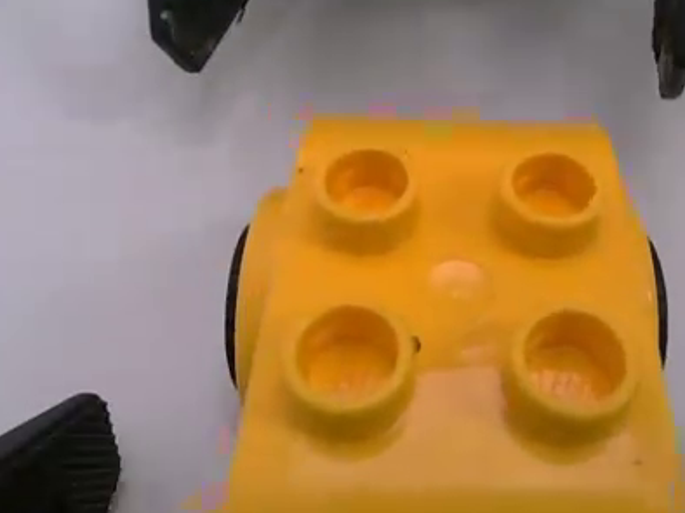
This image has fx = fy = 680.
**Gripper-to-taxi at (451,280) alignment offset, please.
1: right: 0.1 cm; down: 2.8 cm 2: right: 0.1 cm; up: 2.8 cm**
2: right: 0.1 cm; up: 2.8 cm

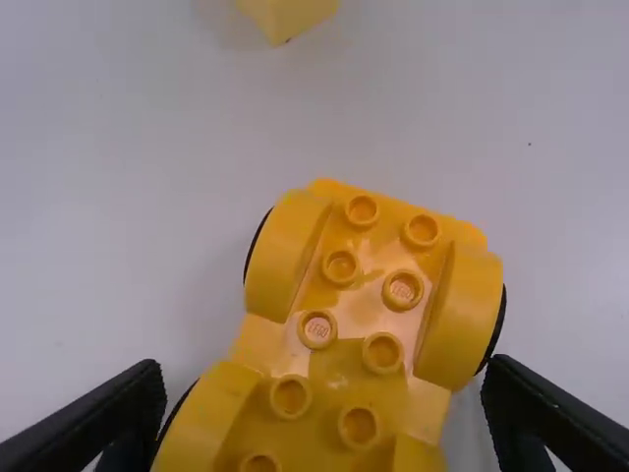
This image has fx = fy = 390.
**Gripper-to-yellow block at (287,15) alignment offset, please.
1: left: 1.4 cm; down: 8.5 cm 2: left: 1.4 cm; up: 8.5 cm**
2: left: 1.4 cm; up: 8.5 cm

